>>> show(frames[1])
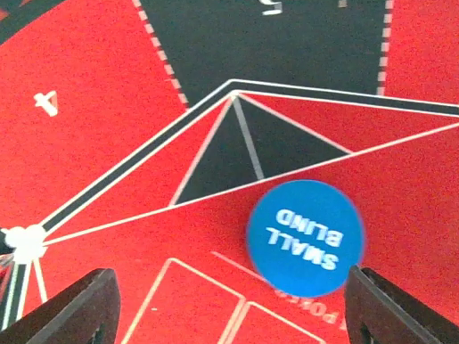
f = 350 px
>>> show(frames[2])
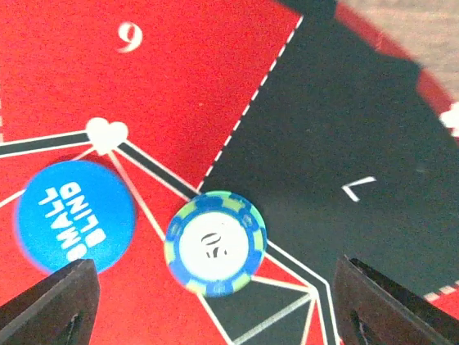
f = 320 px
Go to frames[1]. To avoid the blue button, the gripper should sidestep left.
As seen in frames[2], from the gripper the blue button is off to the left.
